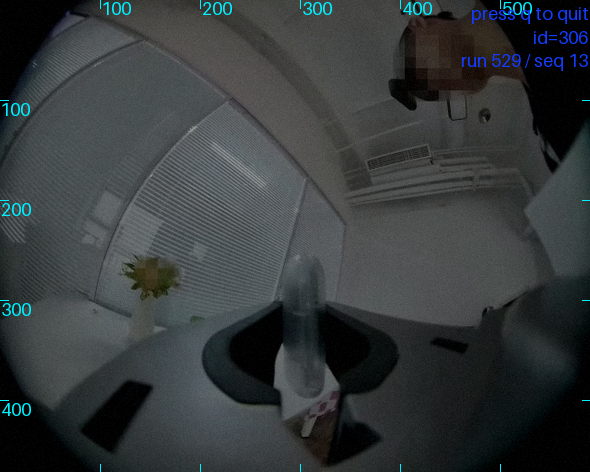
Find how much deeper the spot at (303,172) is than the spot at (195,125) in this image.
0.762 meters.
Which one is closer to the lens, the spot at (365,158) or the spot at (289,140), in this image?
The spot at (289,140).
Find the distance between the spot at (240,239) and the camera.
0.835 meters.
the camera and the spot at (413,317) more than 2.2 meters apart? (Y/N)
N.
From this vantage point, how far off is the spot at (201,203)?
0.662 meters.
